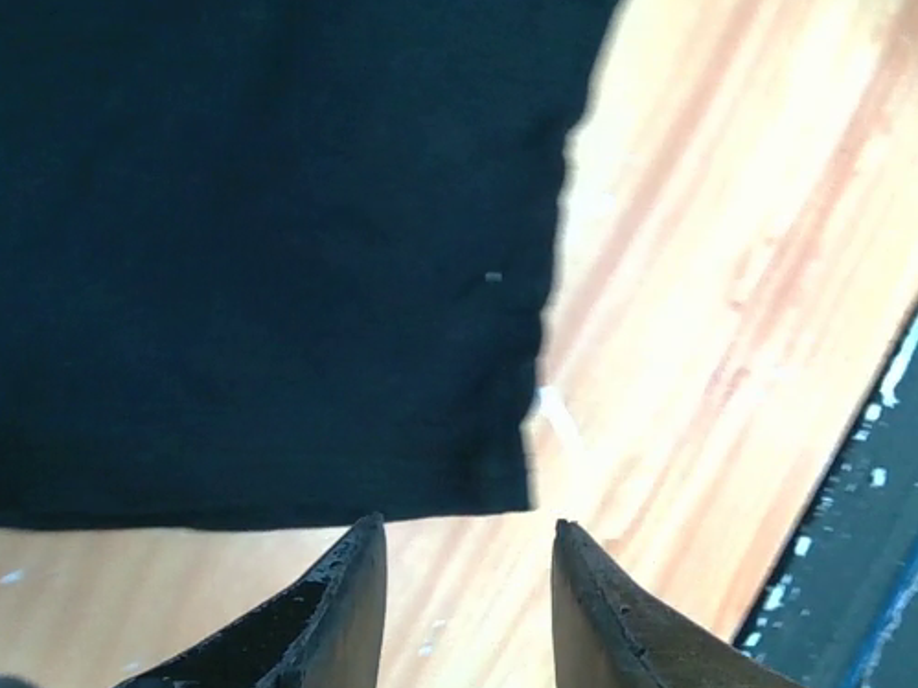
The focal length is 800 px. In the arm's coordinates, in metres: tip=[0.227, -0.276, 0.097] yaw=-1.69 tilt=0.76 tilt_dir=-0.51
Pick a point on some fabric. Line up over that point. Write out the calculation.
Fabric: pixel (118, 280)
Where the gripper would land: (370, 450)
Offset right in the picture ≈ -0.061 m
Offset up in the picture ≈ 0.045 m
Picture right, in the arm's axes = (cos(yaw), sin(yaw)) = (cos(-1.69), sin(-1.69)) = (-0.119, -0.993)
Picture up, in the arm's axes = (-sin(yaw), cos(yaw)) = (0.993, -0.119)
Move = offset right × picture right + offset up × picture up = -0.061 × (-0.119, -0.993) + 0.045 × (0.993, -0.119) = (0.052, 0.055) m
Goal = tip + move = (0.227, -0.276) + (0.052, 0.055) = (0.279, -0.221) m
Length of the move = √(0.052² + 0.055²) = 0.076 m
Lined up to begin with (within 0.02 m)? 0.076 ≥ 0.02, so no
